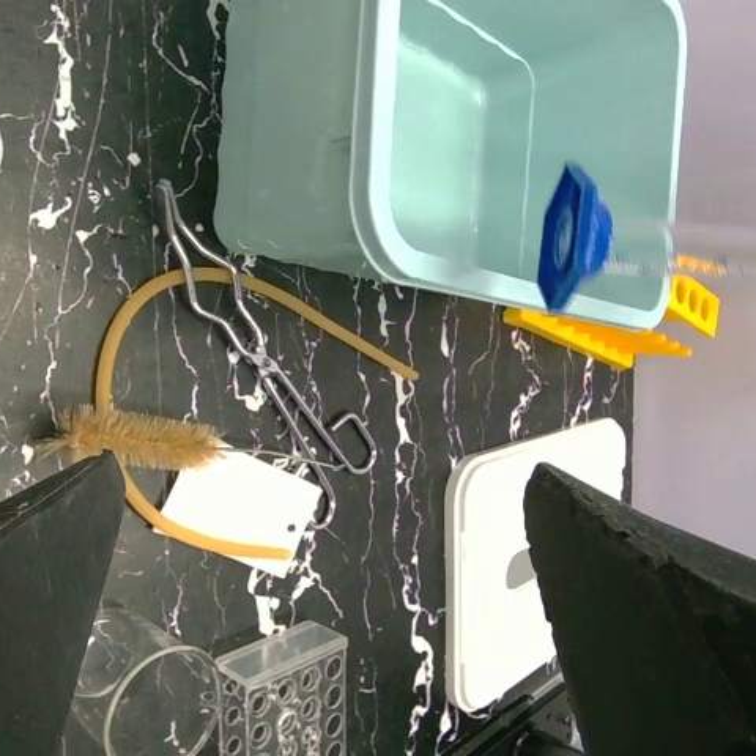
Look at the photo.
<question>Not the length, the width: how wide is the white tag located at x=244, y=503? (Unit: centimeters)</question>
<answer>approximately 4.8 centimeters</answer>
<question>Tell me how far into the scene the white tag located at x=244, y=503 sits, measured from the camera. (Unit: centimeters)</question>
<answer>approximately 39.5 centimeters</answer>
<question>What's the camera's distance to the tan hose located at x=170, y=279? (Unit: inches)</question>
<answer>approximately 14.0 inches</answer>
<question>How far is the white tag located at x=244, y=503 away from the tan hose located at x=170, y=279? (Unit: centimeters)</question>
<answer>approximately 13.4 centimeters</answer>
